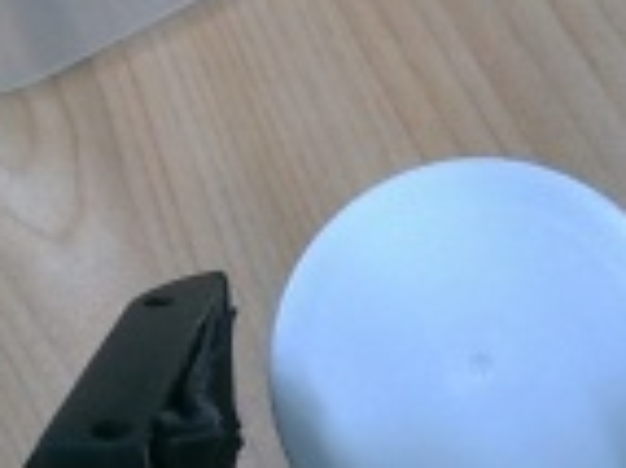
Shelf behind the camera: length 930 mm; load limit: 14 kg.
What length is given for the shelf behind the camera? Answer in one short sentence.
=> The shelf's length is given as 930 mm.
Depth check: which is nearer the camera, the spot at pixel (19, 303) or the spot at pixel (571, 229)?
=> The spot at pixel (571, 229).
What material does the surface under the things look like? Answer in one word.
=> Wood
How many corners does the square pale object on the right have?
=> None, it's round.
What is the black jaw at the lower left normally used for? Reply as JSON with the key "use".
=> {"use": "gripping and holding objects"}
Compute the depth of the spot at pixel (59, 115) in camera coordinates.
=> Approximately 15.5 cm.
